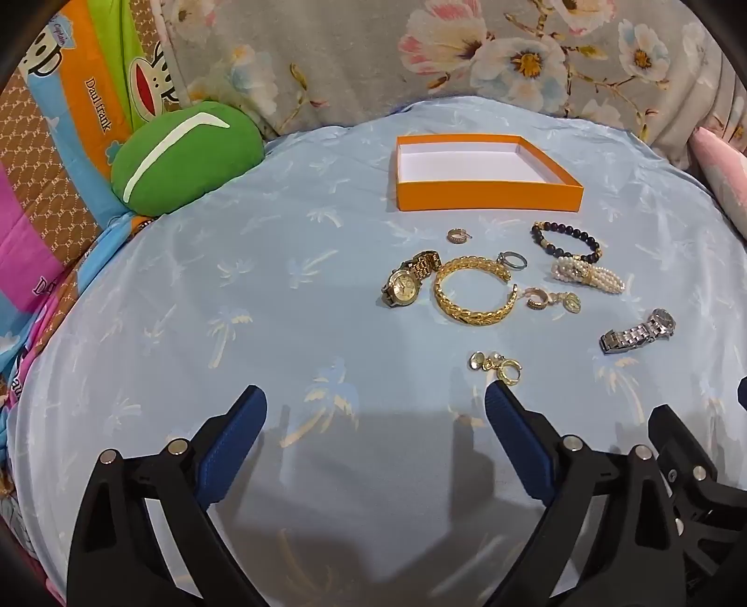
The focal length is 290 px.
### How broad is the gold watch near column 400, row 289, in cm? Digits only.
1.9

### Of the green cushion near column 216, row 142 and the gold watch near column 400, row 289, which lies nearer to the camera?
gold watch

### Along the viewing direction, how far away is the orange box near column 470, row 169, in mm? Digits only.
344

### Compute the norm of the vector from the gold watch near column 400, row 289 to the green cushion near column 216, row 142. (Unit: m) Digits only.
0.550

